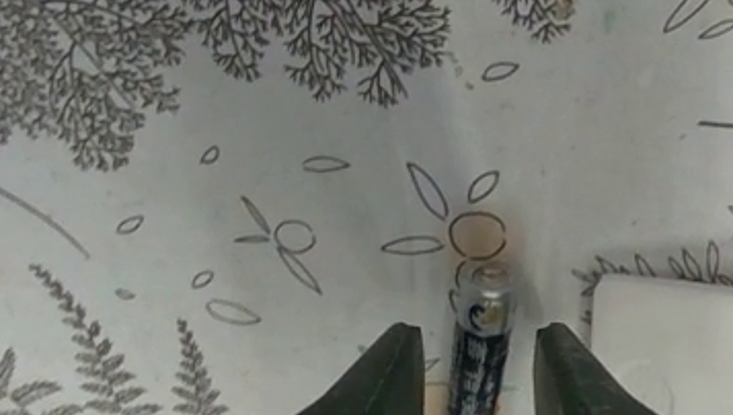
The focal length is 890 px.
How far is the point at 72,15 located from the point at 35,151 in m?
0.026

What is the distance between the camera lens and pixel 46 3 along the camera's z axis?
0.147 metres

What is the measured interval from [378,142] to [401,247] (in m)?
0.019

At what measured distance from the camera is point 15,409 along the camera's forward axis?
0.187 metres

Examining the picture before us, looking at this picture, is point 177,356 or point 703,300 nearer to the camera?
point 703,300

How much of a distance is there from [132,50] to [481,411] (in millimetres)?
84

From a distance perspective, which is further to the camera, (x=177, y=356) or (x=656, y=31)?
(x=177, y=356)

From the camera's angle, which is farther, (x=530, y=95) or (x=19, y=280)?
(x=19, y=280)

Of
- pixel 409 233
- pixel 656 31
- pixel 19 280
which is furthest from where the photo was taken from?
pixel 19 280

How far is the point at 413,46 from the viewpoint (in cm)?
13.7

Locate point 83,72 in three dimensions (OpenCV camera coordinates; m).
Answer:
(-0.045, -0.022, 0.151)

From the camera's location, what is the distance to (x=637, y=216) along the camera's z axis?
140 mm

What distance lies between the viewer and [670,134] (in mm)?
133

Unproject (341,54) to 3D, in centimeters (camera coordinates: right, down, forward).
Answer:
(-0.3, -2.4, 14.0)

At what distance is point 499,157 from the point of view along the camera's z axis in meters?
0.141

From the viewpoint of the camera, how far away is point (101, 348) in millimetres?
175

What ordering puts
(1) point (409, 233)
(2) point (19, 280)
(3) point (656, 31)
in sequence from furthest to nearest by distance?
(2) point (19, 280), (1) point (409, 233), (3) point (656, 31)

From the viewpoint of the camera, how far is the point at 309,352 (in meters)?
0.165

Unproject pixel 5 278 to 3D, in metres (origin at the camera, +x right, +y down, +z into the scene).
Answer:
(-0.066, 0.013, 0.173)

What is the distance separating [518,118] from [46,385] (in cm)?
10.9

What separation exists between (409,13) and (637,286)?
5.8 centimetres

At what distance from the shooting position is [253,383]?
0.562ft
